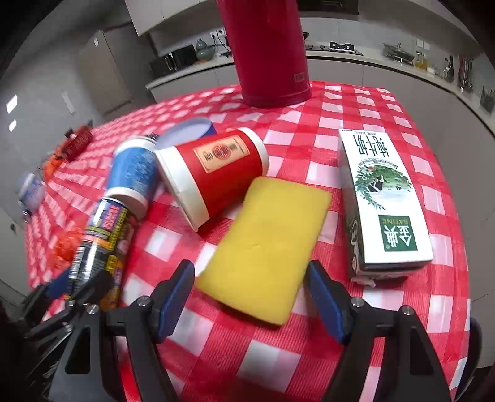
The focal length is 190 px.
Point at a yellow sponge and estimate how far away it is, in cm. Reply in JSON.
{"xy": [255, 271], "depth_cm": 11.1}
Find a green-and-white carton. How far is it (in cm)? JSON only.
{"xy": [389, 237], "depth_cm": 8.9}
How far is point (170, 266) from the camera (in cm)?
15.0
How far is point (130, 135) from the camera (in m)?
0.388
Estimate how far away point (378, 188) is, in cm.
10.8
